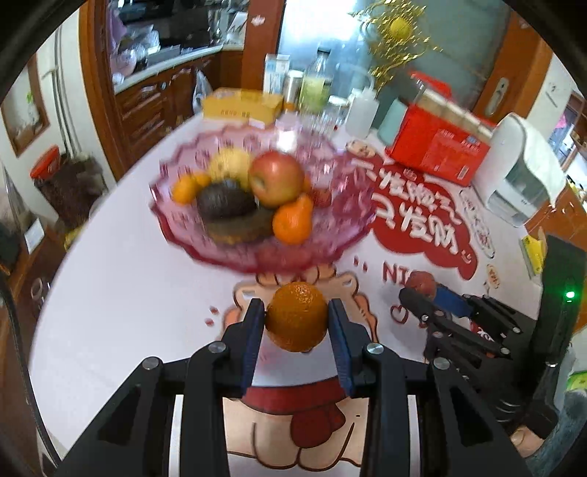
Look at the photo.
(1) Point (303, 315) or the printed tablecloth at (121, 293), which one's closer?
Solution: In this photo, of the printed tablecloth at (121, 293) and point (303, 315), the one closer to the camera is point (303, 315).
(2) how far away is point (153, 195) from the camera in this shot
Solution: Seen from the camera, point (153, 195) lies at a depth of 21.3 cm.
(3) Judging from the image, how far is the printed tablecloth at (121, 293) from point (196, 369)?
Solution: The estimated distance from point (196, 369) to the printed tablecloth at (121, 293) is 23.2 cm.
